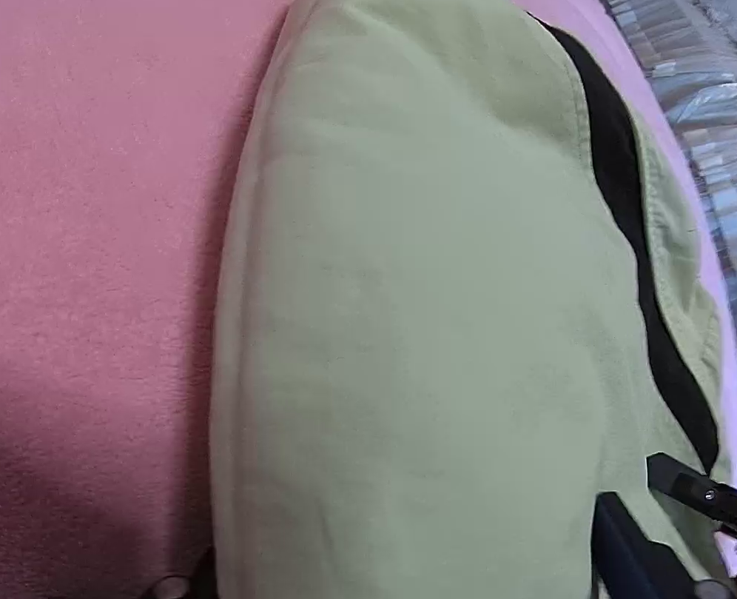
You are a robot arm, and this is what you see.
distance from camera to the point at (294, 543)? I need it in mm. Approximately 65 mm.
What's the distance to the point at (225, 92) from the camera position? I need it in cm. 12.6 cm.
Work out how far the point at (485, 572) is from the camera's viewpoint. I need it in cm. It's 7.3 cm away.
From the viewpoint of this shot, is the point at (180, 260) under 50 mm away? No.
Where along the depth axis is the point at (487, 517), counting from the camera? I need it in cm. Estimated at 7.8 cm.
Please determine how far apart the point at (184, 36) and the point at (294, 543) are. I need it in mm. approx 145 mm
